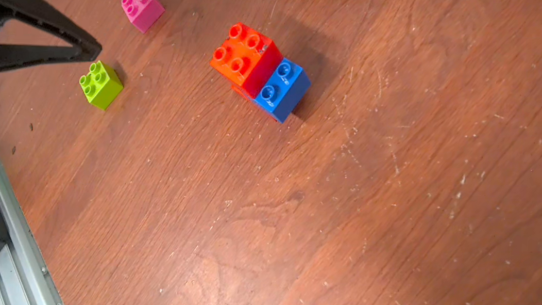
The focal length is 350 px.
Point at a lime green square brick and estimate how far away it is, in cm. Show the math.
Position in the image: (99, 83)
Edge pixels: (87, 99), (113, 69)
Span in pixels = sqrt((113 - 87)^2 + (99 - 69)^2) = 40 px
Actual span ≈ 3.6 cm
Distance from the camera = focal length * actual span / span in pixels = 350 * 3.6 / 40 = 31.5 cm
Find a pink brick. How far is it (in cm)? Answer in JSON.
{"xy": [140, 7], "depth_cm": 33.1}
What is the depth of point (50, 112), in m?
0.397
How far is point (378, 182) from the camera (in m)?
0.206
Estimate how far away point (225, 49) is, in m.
0.212
